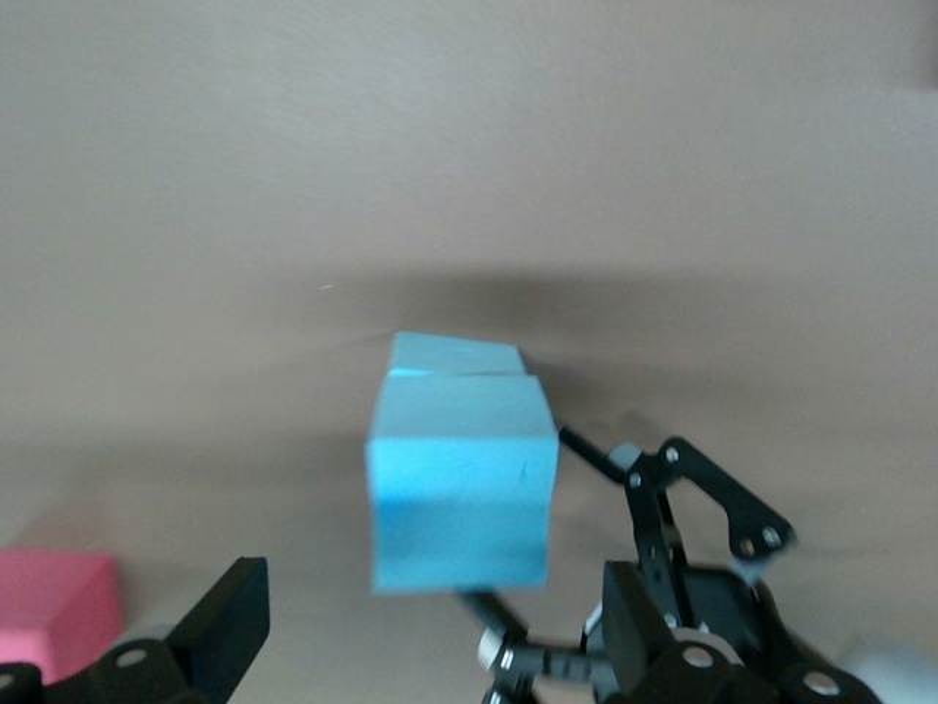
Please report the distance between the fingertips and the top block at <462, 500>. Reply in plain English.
About 2.8cm from the top block at <462, 500>.

